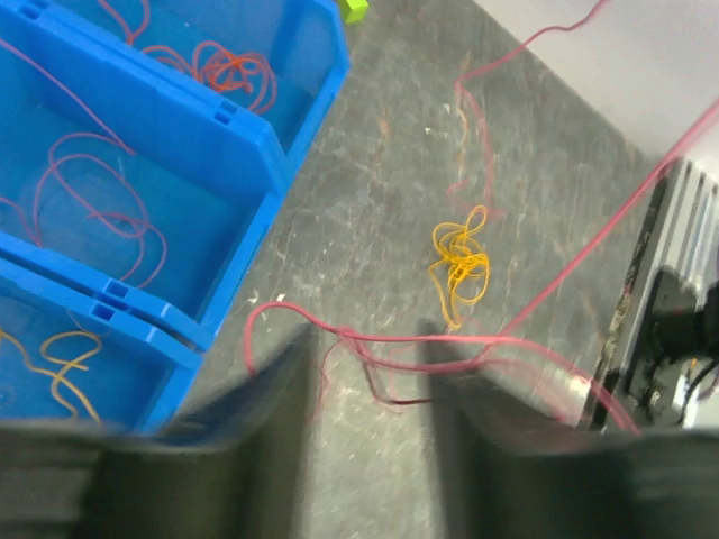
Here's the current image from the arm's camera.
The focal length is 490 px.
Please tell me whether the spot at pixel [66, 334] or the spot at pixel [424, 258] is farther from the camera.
spot at pixel [424, 258]

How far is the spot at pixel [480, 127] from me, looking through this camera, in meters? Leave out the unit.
0.595

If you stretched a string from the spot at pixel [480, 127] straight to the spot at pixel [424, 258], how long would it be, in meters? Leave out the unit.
0.200

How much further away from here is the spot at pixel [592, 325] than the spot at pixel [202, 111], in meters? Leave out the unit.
0.232

